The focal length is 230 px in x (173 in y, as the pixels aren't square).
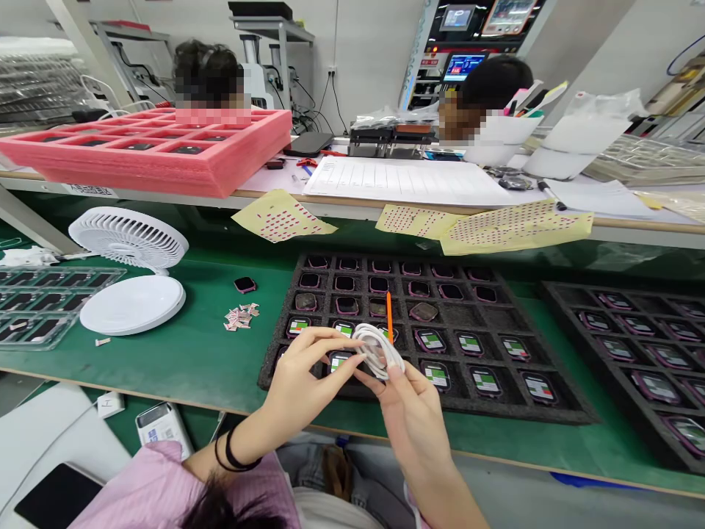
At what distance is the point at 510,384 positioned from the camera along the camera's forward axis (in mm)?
365

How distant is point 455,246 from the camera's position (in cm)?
43.6

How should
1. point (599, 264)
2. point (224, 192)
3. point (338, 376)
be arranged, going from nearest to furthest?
point (338, 376)
point (224, 192)
point (599, 264)

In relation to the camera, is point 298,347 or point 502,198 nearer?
point 298,347

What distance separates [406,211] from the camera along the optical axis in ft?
1.221

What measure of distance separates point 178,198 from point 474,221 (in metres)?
0.492

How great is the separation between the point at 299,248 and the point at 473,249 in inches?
25.69

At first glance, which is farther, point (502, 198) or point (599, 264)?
point (599, 264)

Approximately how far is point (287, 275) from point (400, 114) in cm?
47.9

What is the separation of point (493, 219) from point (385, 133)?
1.041ft

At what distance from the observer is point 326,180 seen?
382mm

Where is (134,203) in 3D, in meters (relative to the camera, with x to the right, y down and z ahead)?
(-0.852, -0.316, 0.803)

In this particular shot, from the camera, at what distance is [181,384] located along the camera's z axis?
312 millimetres

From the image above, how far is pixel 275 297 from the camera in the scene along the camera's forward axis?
0.468 metres

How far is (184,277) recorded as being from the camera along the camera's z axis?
0.480 metres

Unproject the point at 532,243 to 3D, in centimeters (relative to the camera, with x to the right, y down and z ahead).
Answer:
(28.1, -4.5, 41.8)

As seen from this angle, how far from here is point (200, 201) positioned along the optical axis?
0.377 m

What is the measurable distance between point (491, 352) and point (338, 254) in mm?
364

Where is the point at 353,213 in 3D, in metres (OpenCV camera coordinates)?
(-0.001, -0.109, 0.381)

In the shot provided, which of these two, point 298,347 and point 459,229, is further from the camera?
point 459,229

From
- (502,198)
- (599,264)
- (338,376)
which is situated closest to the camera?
(338,376)

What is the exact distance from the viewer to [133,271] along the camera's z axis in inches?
18.52

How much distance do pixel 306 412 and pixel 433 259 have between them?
1.563 ft
